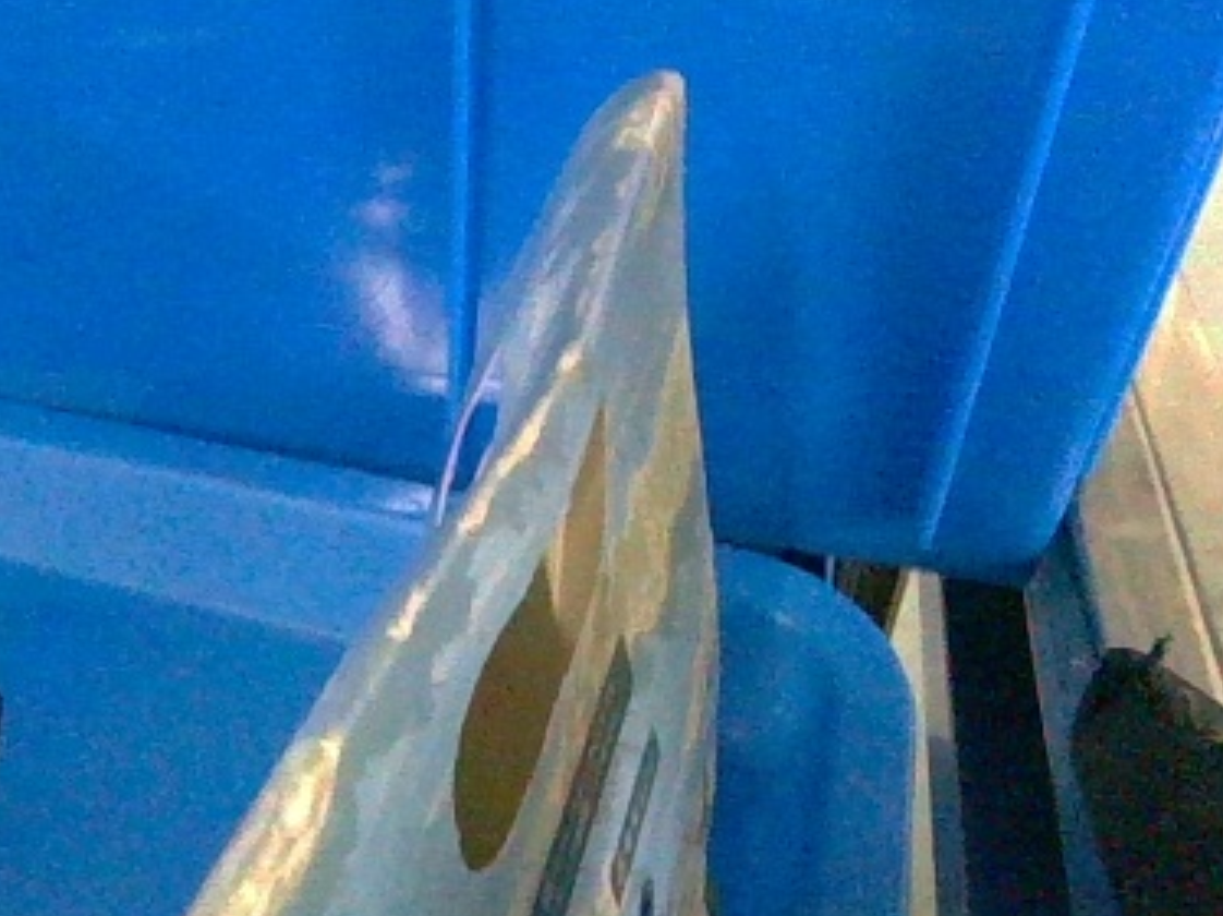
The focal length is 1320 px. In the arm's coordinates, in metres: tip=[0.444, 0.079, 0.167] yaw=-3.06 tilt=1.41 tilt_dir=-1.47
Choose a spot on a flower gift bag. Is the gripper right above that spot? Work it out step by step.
Flower gift bag: pixel (537, 770)
Where the gripper would land: (536, 668)
Gap right in the picture ≈ 0.000 m
Gap up in the picture ≈ -0.003 m
Picture right, in the arm's axes = (cos(yaw), sin(yaw)) = (cos(-3.06), sin(-3.06)) = (-0.997, -0.082)
Picture up, in the arm's axes = (-sin(yaw), cos(yaw)) = (0.082, -0.997)
Move = gap right × picture right + gap up × picture up = 0.000 × (-0.997, -0.082) + (-0.003) × (0.082, -0.997) = (0.000, 0.003) m
Target = tip + move = (0.444, 0.079) + (0.000, 0.003) = (0.444, 0.082) m
Length of the move = √(0.000² + 0.003²) = 0.003 m
Lined up (within 0.02 m)? 0.003 < 0.02, so yes
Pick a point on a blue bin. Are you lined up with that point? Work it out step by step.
Blue bin: pixel (328, 47)
Where the gripper would land: (536, 668)
Gap right in the picture ≈ -0.030 m
Gap up in the picture ≈ 0.158 m
Picture right, in the arm's axes = (cos(yaw), sin(yaw)) = (cos(-3.06), sin(-3.06)) = (-0.997, -0.082)
Picture up, in the arm's axes = (-sin(yaw), cos(yaw)) = (0.082, -0.997)
Move = gap right × picture right + gap up × picture up = -0.030 × (-0.997, -0.082) + 0.158 × (0.082, -0.997) = (0.043, -0.155) m
Target = tip + move = (0.444, 0.079) + (0.043, -0.155) = (0.487, -0.076) m
Length of the move = √(0.043² + (-0.155)²) = 0.161 m
Lined up (within 0.02 m)? 0.161 ≥ 0.02, so no
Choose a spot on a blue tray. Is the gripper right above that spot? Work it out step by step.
Blue tray: pixel (1, 603)
Where the gripper would land: (536, 668)
Gap right in the picture ≈ -0.118 m
Gap up in the picture ≈ 0.128 m
Picture right, in the arm's axes = (cos(yaw), sin(yaw)) = (cos(-3.06), sin(-3.06)) = (-0.997, -0.082)
Picture up, in the arm's axes = (-sin(yaw), cos(yaw)) = (0.082, -0.997)
Move = gap right × picture right + gap up × picture up = -0.118 × (-0.997, -0.082) + 0.128 × (0.082, -0.997) = (0.128, -0.118) m
Target = tip + move = (0.444, 0.079) + (0.128, -0.118) = (0.572, -0.039) m
Length of the move = √(0.128² + (-0.118)²) = 0.174 m
Lined up (within 0.02 m)? 0.174 ≥ 0.02, so no
